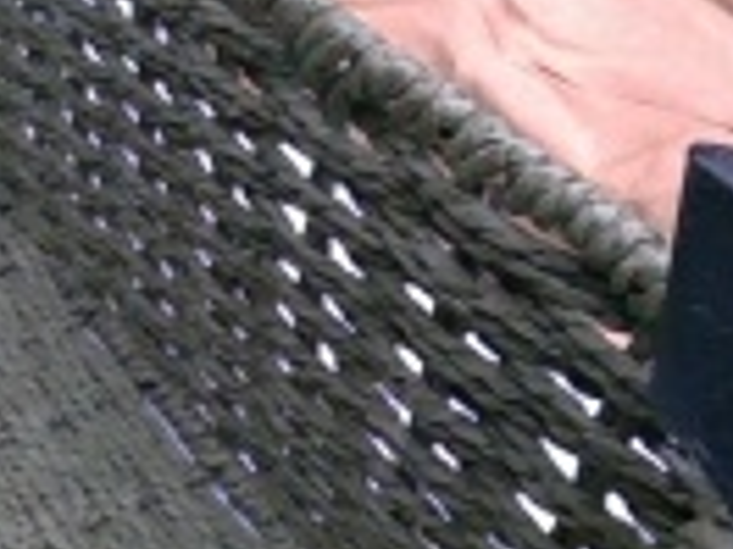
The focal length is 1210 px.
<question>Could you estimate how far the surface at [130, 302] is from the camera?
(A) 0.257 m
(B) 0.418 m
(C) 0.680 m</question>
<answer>A</answer>
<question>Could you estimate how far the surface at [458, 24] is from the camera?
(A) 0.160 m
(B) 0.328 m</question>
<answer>B</answer>
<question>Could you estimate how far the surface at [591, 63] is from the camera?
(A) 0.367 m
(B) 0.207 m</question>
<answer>A</answer>
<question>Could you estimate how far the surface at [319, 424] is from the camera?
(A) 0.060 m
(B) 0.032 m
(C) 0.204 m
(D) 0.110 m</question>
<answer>C</answer>
